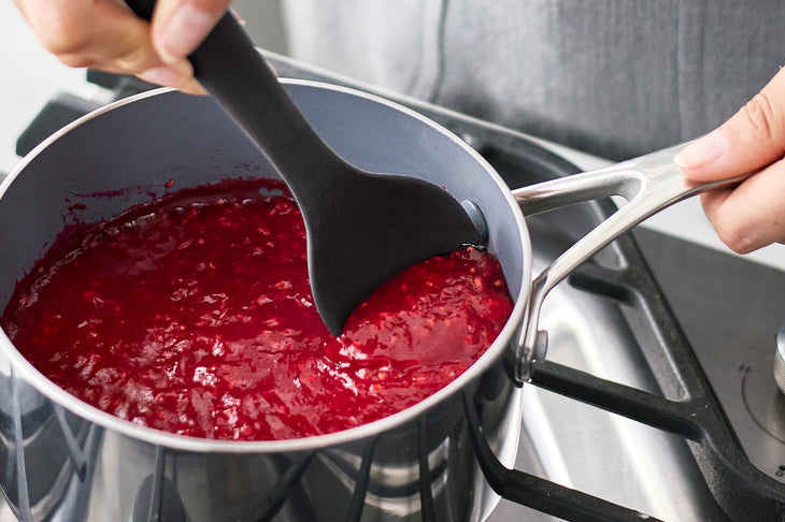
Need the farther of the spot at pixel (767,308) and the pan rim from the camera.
spot at pixel (767,308)
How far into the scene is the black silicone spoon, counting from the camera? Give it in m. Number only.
0.708
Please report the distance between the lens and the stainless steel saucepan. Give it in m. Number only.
0.651
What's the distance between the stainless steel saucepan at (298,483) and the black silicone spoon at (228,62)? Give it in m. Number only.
0.136
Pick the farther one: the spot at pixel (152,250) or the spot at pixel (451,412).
spot at pixel (152,250)
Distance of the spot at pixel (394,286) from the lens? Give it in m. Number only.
0.765
